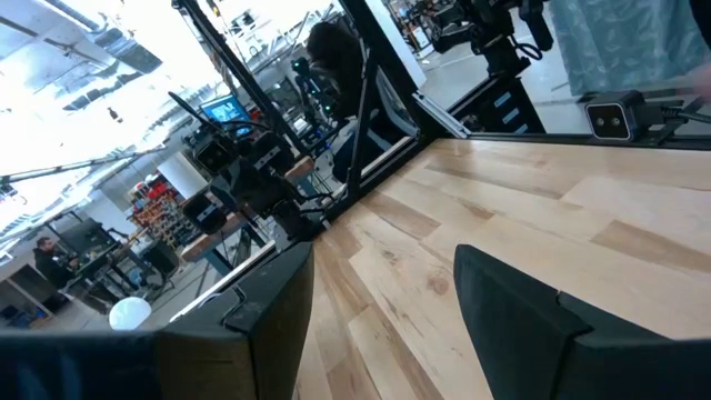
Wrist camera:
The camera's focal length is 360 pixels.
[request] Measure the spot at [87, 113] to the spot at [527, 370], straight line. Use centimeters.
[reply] Approx. 534.5 cm
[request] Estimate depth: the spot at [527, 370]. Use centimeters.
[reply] Approx. 7.1 cm
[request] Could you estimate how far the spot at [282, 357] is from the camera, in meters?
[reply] Approx. 0.073 m
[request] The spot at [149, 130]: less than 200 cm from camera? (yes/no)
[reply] No
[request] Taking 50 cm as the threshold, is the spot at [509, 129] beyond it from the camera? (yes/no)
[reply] Yes
